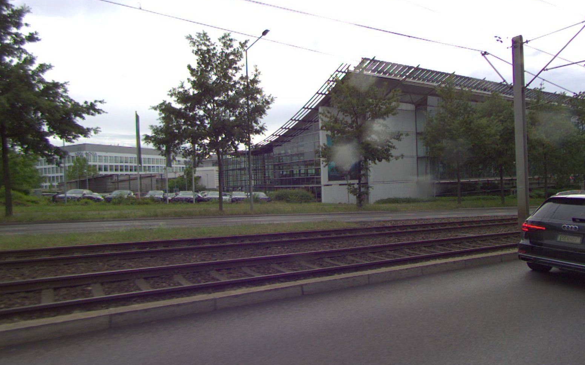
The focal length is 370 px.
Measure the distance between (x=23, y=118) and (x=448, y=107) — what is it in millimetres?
35238

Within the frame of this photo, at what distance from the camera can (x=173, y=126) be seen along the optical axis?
2209 centimetres

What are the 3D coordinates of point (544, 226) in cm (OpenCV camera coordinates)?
(338, 57, 519)

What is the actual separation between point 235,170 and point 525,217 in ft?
235

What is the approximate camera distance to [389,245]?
9.63m

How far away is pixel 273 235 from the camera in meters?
11.7

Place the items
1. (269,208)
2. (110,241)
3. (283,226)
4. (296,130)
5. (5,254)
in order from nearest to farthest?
(5,254), (110,241), (283,226), (269,208), (296,130)

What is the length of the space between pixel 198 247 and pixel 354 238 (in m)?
4.66

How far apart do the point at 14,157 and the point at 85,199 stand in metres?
12.6

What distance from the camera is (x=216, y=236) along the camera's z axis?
10754 millimetres

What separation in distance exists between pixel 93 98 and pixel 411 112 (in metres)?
48.2

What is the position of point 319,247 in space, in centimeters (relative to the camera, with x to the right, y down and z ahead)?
(67, 155, 930)

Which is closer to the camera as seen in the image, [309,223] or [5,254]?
[5,254]

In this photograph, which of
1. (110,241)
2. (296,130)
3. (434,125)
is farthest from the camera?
(296,130)

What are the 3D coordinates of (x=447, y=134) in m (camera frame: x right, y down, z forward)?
(14.83, -4.45, 36.53)

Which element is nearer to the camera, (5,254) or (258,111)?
(5,254)

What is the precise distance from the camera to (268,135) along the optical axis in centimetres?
5995

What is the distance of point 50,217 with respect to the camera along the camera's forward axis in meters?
19.3

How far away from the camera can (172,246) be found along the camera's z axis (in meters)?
8.50

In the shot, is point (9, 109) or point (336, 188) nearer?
point (9, 109)

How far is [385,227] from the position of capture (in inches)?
567

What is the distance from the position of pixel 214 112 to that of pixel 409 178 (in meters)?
42.7

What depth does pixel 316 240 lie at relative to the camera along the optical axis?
34.8 feet
